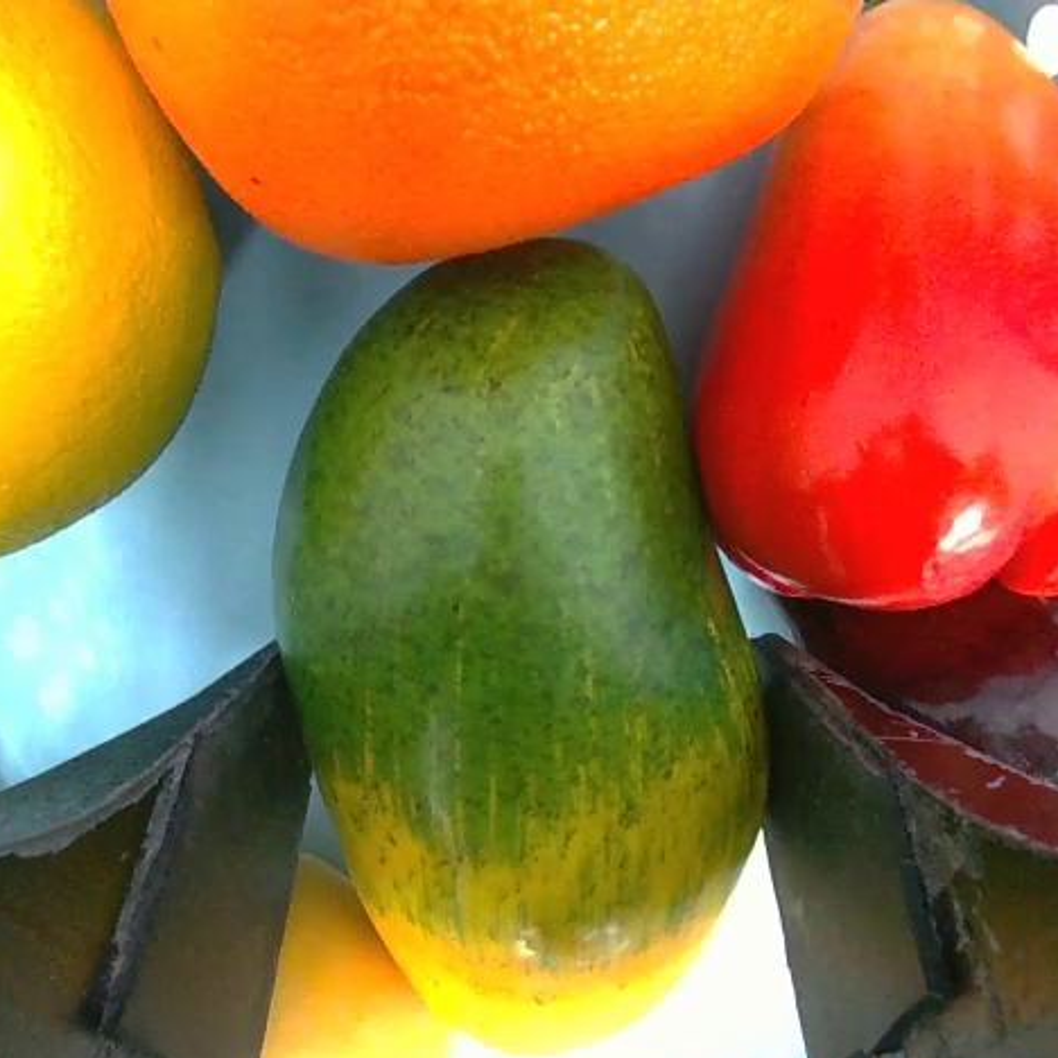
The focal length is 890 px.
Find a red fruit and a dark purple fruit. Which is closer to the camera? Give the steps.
Red fruit: at (950, 401), depth ≈ 9.7 cm
Dark purple fruit: at (1045, 683), depth ≈ 12.0 cm
Depths: 9.7 < 12.0
Closer to the camera: red fruit
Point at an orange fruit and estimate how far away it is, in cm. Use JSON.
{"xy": [380, 129], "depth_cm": 7.6}
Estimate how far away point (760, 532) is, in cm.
10.8
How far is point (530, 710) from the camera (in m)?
0.098
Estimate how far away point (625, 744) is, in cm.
10.0
